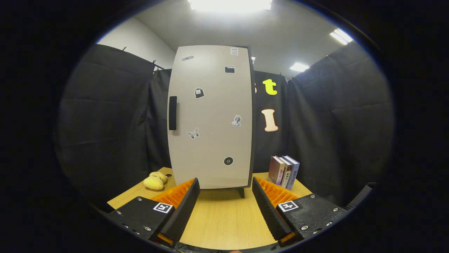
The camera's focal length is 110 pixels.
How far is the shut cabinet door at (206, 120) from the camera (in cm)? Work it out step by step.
Physical size ≈ 31.4 cm
Endpoints: (167, 120), (253, 121)
Apparent size = √((253 - 167)² + (121 - 120)²) = 86 px
Distance = focal length × physical size / apparent size = 110 × 31.4 / 86 = 40.2 cm
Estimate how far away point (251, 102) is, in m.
0.411
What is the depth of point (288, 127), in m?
1.318
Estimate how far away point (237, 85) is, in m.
0.406
